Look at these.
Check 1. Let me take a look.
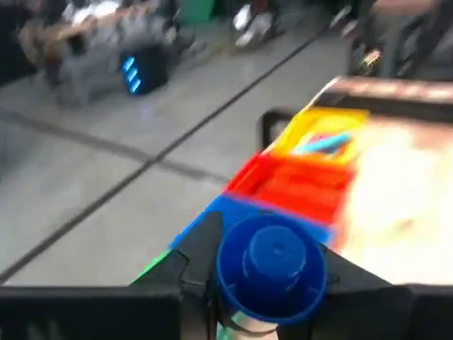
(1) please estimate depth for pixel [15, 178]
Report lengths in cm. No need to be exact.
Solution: 231 cm.
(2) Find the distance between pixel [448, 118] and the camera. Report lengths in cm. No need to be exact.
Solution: 58 cm.
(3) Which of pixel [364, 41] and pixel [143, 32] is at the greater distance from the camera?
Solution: Pixel [143, 32].
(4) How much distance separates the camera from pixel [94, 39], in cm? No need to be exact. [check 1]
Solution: 320 cm.
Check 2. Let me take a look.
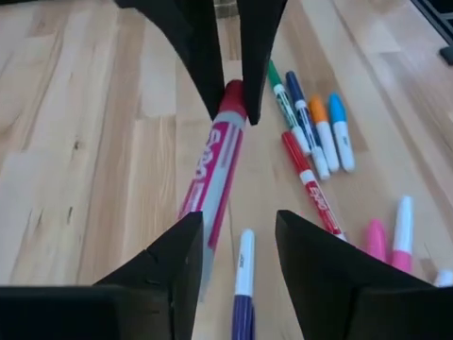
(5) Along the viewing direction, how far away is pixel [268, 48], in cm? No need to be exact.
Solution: 14 cm.
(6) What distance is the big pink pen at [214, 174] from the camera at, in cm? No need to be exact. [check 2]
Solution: 13 cm.
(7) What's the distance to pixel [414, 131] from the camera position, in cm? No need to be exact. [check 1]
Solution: 58 cm.
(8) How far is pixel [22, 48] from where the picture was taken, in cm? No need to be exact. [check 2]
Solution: 41 cm.
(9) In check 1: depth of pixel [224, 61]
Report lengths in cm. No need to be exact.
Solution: 409 cm.
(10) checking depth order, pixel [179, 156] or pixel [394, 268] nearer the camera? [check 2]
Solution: Pixel [394, 268].
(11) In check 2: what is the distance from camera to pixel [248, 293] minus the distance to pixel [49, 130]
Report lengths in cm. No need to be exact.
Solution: -11 cm.
